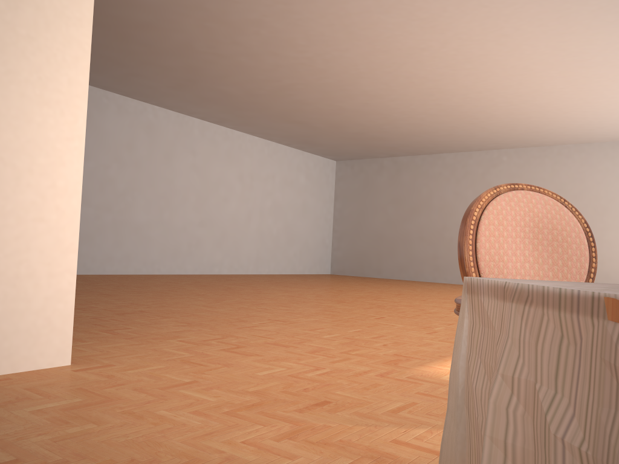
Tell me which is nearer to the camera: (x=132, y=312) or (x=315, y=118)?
(x=132, y=312)

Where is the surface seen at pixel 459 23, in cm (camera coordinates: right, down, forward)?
(209, -299, 746)

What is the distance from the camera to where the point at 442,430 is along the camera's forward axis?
2.22 meters

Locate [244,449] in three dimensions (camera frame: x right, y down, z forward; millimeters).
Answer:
(-229, 744, 1887)

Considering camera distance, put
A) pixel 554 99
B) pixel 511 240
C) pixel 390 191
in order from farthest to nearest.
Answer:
1. pixel 390 191
2. pixel 554 99
3. pixel 511 240

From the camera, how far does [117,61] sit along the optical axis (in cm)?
973

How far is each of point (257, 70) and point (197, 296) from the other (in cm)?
456

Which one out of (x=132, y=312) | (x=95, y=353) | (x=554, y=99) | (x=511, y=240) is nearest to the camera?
(x=511, y=240)

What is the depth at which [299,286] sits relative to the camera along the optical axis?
1109cm

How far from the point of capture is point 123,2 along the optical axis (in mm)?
7352

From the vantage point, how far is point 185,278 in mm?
11753

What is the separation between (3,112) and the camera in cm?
271

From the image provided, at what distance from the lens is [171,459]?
177 cm

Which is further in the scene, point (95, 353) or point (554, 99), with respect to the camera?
point (554, 99)

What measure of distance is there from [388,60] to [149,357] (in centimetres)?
716

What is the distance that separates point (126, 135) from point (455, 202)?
9.60m

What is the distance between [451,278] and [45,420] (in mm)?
15114

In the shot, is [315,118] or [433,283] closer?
[315,118]

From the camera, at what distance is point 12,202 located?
2.76m

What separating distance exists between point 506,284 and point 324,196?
17756 millimetres

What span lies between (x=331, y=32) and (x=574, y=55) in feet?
12.6

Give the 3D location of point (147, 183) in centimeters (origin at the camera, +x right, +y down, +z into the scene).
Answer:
(-379, -128, 1257)

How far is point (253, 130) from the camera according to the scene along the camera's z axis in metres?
14.7
